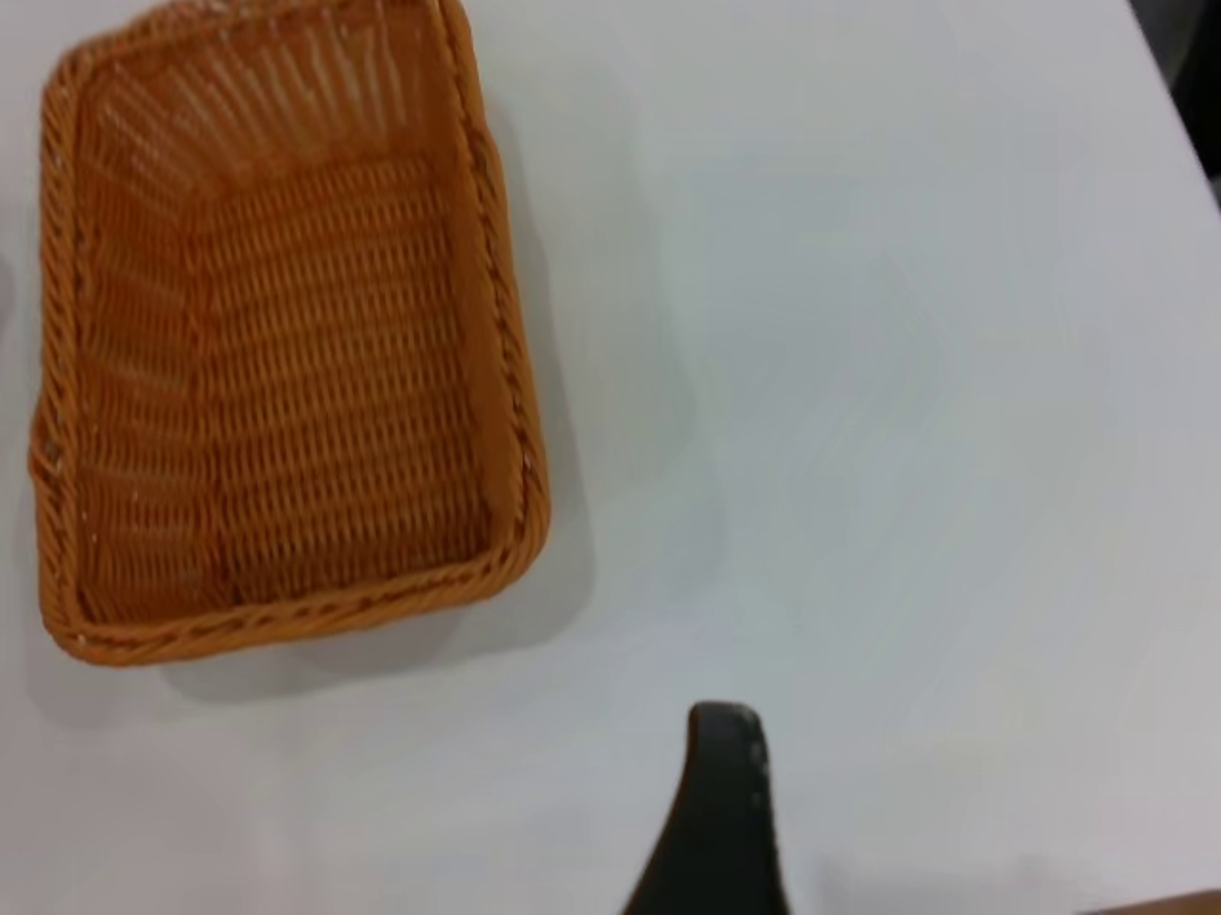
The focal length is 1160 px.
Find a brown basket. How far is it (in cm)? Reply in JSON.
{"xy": [277, 325], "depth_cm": 56.8}
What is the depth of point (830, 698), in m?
0.48
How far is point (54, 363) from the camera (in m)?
0.48
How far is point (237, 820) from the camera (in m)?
0.49
